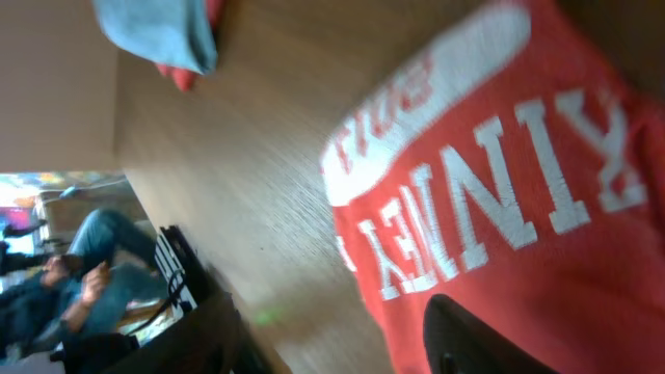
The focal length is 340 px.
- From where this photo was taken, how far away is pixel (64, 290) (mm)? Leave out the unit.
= 1480
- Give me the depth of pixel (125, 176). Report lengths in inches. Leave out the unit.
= 26.7
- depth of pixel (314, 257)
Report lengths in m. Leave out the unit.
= 0.281
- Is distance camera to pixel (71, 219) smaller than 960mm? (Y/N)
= N.
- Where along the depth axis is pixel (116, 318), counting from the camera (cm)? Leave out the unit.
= 137.7
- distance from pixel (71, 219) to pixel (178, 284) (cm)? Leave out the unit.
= 194.5
